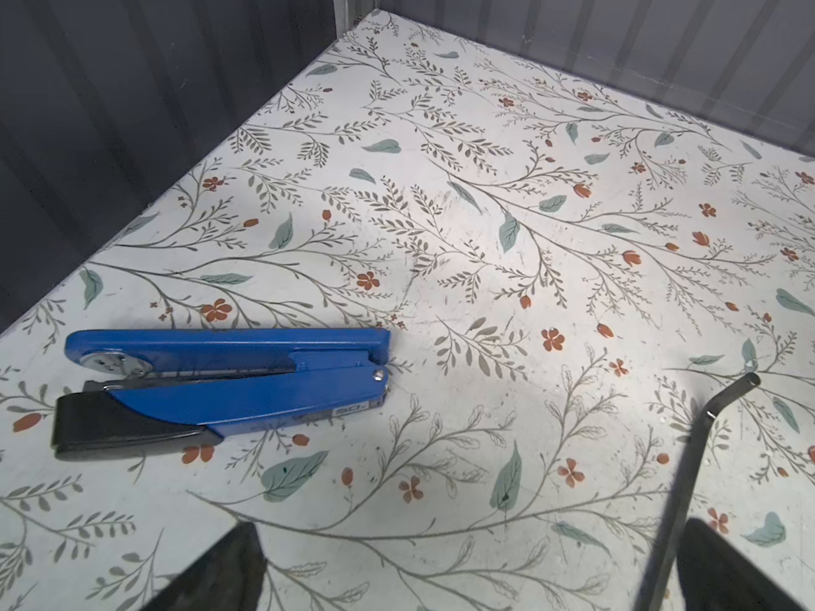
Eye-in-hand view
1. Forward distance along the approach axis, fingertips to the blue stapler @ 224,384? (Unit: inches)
Roughly 4.1 inches.
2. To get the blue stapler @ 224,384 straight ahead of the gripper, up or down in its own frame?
Go down.
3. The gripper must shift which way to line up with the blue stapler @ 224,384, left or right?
Left, as far as I can tell.
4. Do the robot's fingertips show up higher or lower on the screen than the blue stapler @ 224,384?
In the picture, the robot's fingertips appear lower than the blue stapler @ 224,384.
